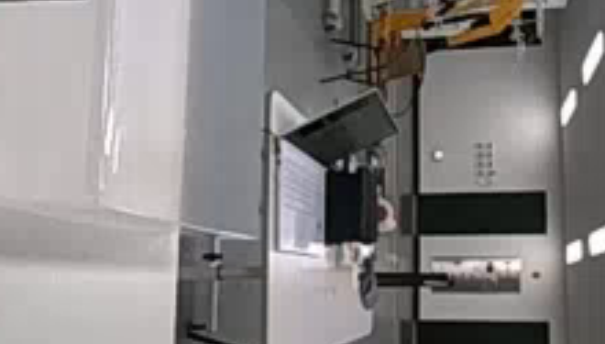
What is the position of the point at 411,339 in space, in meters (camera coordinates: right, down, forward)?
(1.334, 2.051, 7.073)

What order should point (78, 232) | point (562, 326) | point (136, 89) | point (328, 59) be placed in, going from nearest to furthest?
point (78, 232), point (136, 89), point (328, 59), point (562, 326)

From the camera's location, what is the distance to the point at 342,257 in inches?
68.52

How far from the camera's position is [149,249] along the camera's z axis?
580 millimetres

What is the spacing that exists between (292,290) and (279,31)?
247.8cm

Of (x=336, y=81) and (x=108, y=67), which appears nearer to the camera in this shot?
(x=108, y=67)

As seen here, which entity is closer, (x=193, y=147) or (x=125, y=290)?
(x=125, y=290)

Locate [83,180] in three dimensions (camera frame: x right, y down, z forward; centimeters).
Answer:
(-12.3, 0.6, 35.9)

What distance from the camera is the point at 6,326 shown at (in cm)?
40.5

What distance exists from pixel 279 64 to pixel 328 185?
2.084 m

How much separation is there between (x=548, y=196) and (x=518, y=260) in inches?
32.86

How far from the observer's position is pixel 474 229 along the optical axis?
22.783ft

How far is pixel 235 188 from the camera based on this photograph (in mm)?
612

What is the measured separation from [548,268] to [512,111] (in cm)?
192.1

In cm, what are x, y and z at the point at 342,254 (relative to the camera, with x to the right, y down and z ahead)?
(12.1, 24.3, 174.0)

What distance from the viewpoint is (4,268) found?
40.6 centimetres

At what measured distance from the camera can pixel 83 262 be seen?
48.6 cm

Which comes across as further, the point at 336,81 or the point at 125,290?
the point at 336,81

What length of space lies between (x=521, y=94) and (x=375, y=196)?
5.910m

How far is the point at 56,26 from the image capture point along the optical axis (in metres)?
0.383

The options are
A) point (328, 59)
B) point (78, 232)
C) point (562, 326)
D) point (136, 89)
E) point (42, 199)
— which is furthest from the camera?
point (562, 326)

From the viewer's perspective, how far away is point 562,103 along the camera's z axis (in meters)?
6.835

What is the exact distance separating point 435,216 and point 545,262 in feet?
4.670
